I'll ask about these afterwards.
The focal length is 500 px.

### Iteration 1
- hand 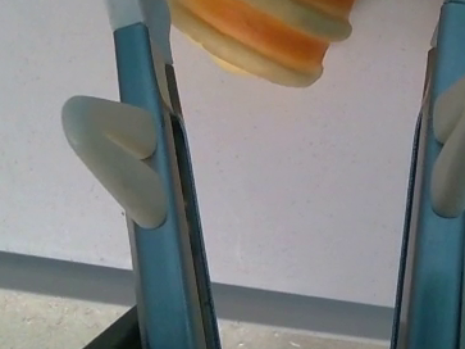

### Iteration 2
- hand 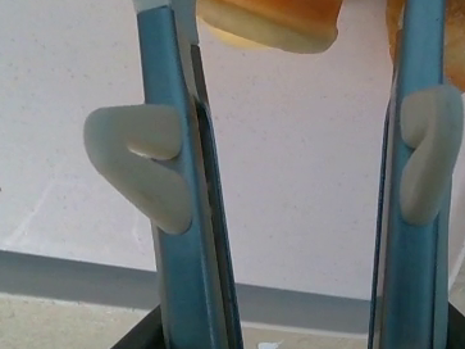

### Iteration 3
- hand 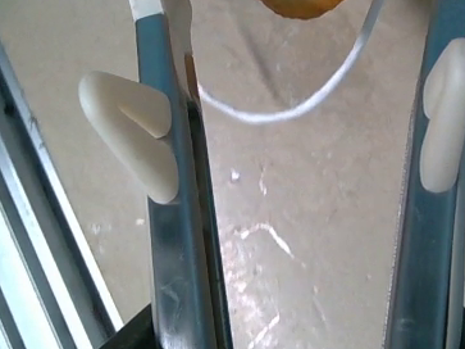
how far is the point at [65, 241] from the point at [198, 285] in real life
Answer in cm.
~22.8 cm
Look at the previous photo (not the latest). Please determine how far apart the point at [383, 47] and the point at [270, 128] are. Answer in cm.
About 4.9 cm apart.
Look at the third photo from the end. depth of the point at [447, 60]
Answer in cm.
Roughly 8.0 cm from the viewpoint.
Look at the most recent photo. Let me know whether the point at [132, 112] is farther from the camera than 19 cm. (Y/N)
N
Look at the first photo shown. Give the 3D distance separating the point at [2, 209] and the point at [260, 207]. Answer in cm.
Estimated: 10.2 cm.
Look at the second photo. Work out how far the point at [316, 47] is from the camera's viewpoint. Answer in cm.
That's 14.0 cm.
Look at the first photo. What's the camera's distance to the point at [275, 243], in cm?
20.9 cm, roughly.
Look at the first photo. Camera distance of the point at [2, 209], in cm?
Its depth is about 21.0 cm.
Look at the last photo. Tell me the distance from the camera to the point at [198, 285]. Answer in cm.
The depth is 8.0 cm.
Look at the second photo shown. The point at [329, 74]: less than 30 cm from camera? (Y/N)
Y
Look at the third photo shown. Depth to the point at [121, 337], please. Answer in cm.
Roughly 7.9 cm from the viewpoint.
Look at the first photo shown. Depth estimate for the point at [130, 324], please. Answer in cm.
Roughly 8.3 cm.
